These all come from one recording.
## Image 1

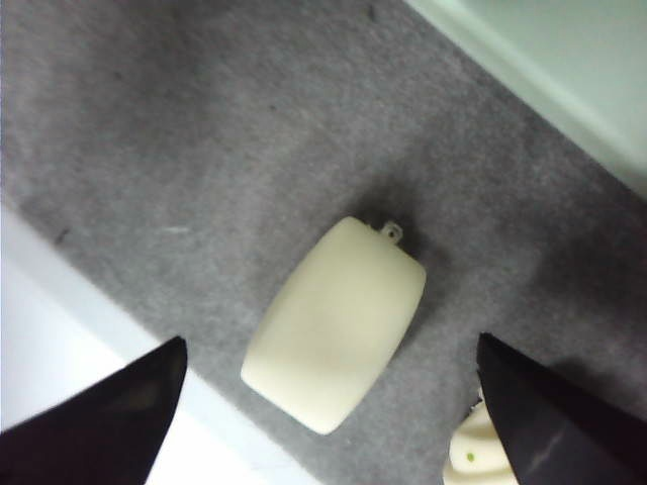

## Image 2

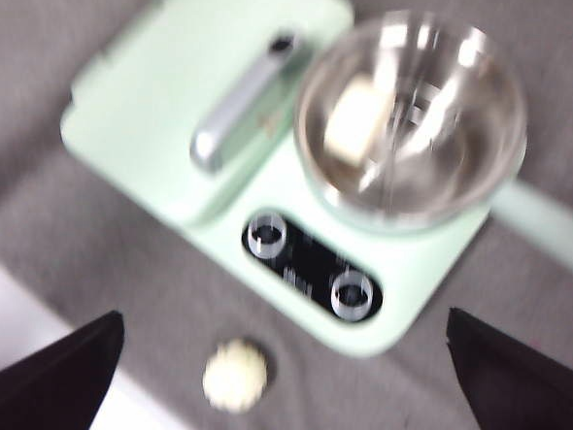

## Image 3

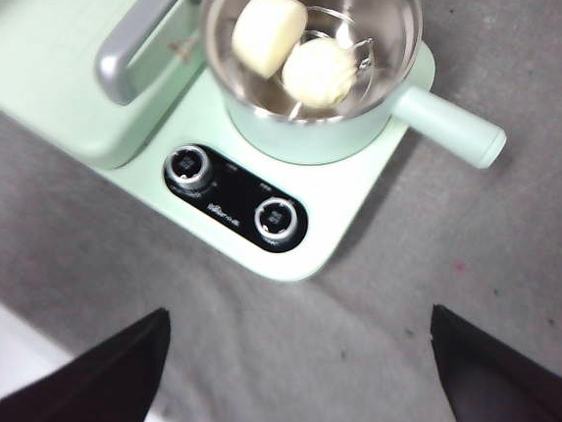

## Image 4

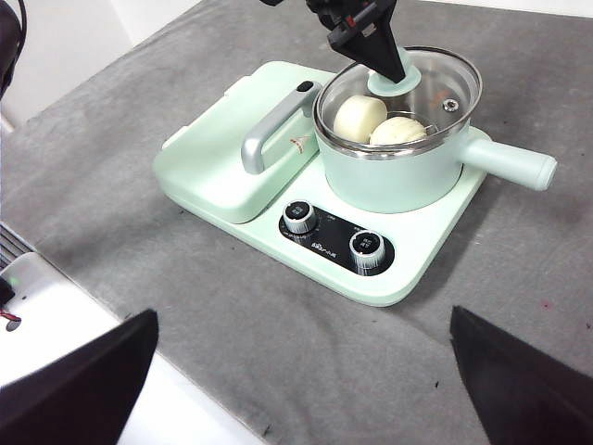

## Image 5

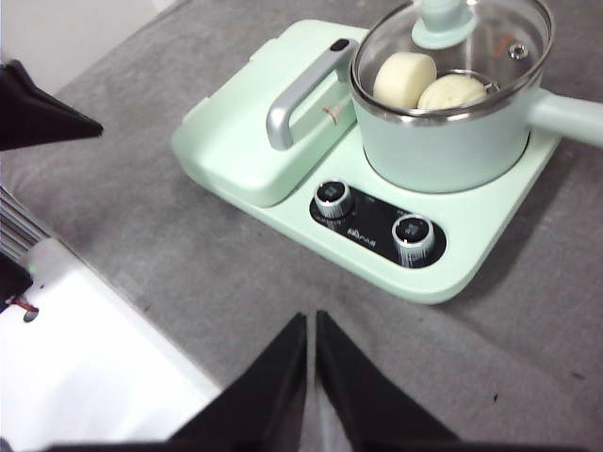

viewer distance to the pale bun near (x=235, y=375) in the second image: 389mm
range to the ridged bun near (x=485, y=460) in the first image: 138mm
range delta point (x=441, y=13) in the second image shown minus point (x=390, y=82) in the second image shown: 135mm
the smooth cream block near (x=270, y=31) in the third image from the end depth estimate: 328mm
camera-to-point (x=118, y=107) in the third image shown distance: 366mm
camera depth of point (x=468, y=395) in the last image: 331mm
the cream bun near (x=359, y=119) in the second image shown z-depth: 319mm
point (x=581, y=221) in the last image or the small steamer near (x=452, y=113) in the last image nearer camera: the small steamer near (x=452, y=113) in the last image
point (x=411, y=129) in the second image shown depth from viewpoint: 338mm
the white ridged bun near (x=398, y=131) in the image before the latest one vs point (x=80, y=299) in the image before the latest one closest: the white ridged bun near (x=398, y=131) in the image before the latest one
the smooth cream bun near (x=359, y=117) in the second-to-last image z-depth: 439mm
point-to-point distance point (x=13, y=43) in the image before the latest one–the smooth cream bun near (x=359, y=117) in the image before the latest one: 324mm
